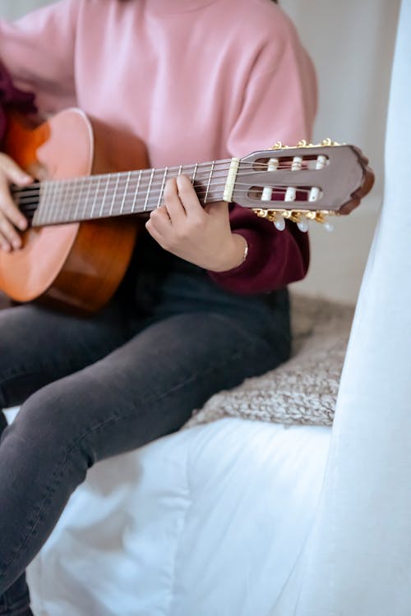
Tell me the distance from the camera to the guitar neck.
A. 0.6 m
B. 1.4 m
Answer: B
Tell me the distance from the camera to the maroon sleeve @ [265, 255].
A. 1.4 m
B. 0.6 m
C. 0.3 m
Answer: A
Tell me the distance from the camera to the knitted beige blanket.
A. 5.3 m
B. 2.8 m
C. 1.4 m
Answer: C
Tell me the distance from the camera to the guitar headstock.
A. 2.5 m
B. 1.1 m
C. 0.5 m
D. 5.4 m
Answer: B
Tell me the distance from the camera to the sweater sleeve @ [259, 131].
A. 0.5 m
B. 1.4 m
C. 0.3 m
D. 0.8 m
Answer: B
